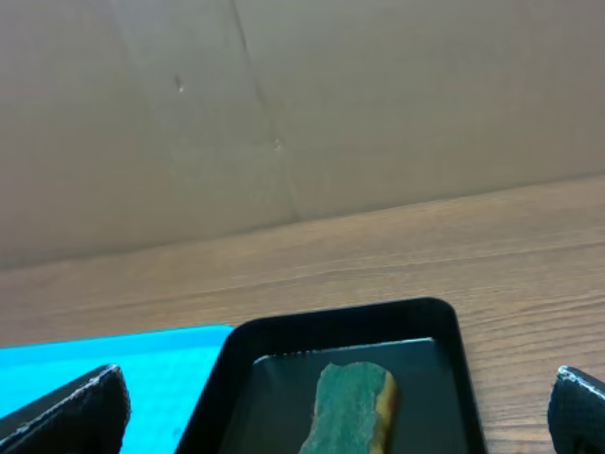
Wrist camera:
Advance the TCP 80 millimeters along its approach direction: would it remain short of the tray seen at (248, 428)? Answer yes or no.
yes
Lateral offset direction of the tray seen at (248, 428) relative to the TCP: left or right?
left
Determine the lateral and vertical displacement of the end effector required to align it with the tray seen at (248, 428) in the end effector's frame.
66 millimeters to the left; 197 millimeters down
